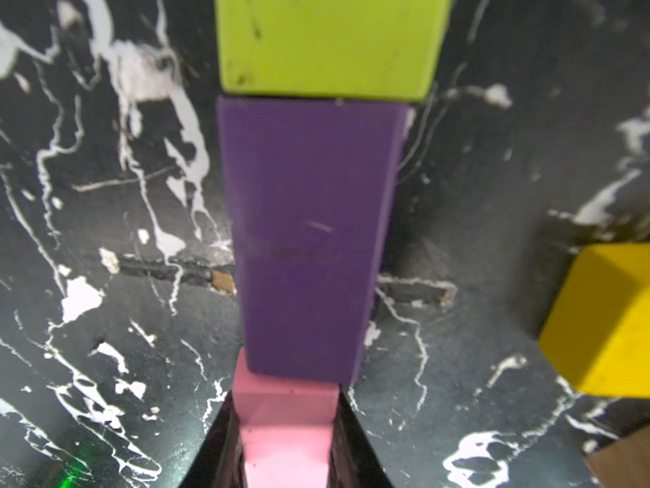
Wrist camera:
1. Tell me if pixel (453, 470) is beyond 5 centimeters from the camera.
yep
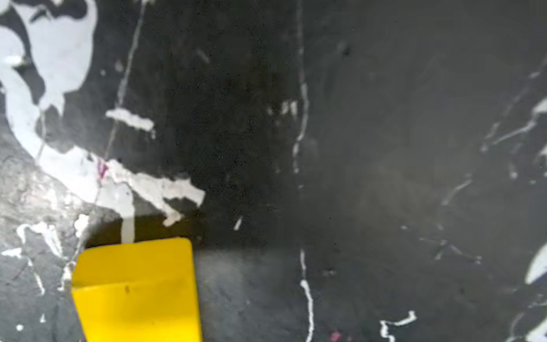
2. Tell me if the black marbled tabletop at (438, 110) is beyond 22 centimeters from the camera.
nope
